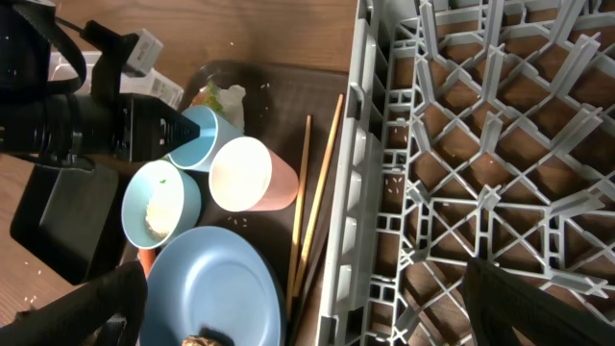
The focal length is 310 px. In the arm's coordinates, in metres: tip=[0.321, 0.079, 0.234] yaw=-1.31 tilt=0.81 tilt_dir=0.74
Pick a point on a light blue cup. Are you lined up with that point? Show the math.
Light blue cup: pixel (193, 157)
Where the gripper would land if lowered straight down: (411, 266)
Error right in the picture: about -0.225 m
Error up in the picture: about 0.119 m
Picture right, in the arm's axes = (cos(yaw), sin(yaw)) = (cos(-1.31), sin(-1.31)) = (0.258, -0.966)
Picture up, in the arm's axes = (-sin(yaw), cos(yaw)) = (0.966, 0.258)
Move = error right * picture right + error up * picture up = -0.225 * (0.258, -0.966) + 0.119 * (0.966, 0.258) = (0.057, 0.248) m
New position = tip + move = (0.321, 0.079) + (0.057, 0.248) = (0.378, 0.327) m
Distance to move = sqrt(0.057^2 + 0.248^2) = 0.254 m
Lined up (within 0.02 m)? 0.254 >= 0.02, so no
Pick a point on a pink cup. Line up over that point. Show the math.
Pink cup: pixel (253, 178)
Where the gripper would land if lowered straight down: (411, 266)
Error right in the picture: about -0.135 m
Error up in the picture: about 0.084 m
Picture right, in the arm's axes = (cos(yaw), sin(yaw)) = (cos(-1.31), sin(-1.31)) = (0.258, -0.966)
Picture up, in the arm's axes = (-sin(yaw), cos(yaw)) = (0.966, 0.258)
Move = error right * picture right + error up * picture up = -0.135 * (0.258, -0.966) + 0.084 * (0.966, 0.258) = (0.046, 0.152) m
New position = tip + move = (0.321, 0.079) + (0.046, 0.152) = (0.367, 0.231) m
Distance to move = sqrt(0.046^2 + 0.152^2) = 0.159 m
Already lined up (within 0.02 m)? 0.159 >= 0.02, so no
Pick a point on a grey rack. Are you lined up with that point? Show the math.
Grey rack: pixel (396, 25)
Where the gripper would land if lowered straight down: (411, 266)
Error right in the picture: about 0.007 m (as if seen from straight overhead; perspective puts the point's pixel left of the landing spot)
Error up in the picture: about 0.258 m
Picture right, in the arm's axes = (cos(yaw), sin(yaw)) = (cos(-1.31), sin(-1.31)) = (0.258, -0.966)
Picture up, in the arm's axes = (-sin(yaw), cos(yaw)) = (0.966, 0.258)
Move = error right * picture right + error up * picture up = 0.007 * (0.258, -0.966) + 0.258 * (0.966, 0.258) = (0.251, 0.060) m
New position = tip + move = (0.321, 0.079) + (0.251, 0.060) = (0.572, 0.139) m
Distance to move = sqrt(0.251^2 + 0.060^2) = 0.258 m
Lined up (within 0.02 m)? 0.258 >= 0.02, so no
